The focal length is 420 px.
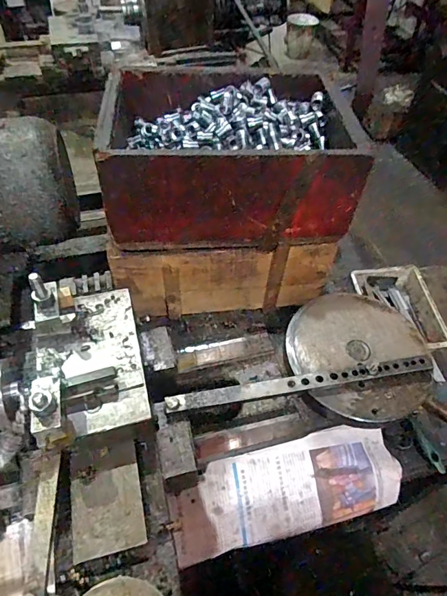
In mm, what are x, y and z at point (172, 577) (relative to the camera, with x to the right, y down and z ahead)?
(-48, 261, 394)

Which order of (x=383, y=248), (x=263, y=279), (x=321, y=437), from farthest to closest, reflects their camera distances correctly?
(x=383, y=248) → (x=263, y=279) → (x=321, y=437)

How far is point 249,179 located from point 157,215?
0.444 feet

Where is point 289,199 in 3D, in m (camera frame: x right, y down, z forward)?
(0.090, -0.134, 0.570)

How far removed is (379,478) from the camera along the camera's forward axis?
57.8cm

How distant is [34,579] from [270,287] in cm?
49.8

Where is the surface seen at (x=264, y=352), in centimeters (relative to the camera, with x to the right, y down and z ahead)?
(5.6, 7.4, 57.6)

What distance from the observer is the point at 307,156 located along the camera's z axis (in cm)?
52.1

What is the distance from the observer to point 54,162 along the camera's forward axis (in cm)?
60.1

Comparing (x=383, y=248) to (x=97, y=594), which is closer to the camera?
(x=97, y=594)

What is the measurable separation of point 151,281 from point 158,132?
0.745ft

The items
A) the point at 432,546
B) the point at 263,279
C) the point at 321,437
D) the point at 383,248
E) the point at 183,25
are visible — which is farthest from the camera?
the point at 383,248

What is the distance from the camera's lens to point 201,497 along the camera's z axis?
21.37 inches

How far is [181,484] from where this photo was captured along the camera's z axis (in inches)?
21.41

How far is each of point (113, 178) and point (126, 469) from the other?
1.118 feet

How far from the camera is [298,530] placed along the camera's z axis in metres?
0.551

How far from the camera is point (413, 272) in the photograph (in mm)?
772

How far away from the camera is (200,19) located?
3.473ft

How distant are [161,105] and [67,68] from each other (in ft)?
1.708

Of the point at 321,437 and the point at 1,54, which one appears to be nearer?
the point at 321,437

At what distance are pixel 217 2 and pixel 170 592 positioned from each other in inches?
49.29

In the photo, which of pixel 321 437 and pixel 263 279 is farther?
pixel 263 279

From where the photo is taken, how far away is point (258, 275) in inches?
27.06
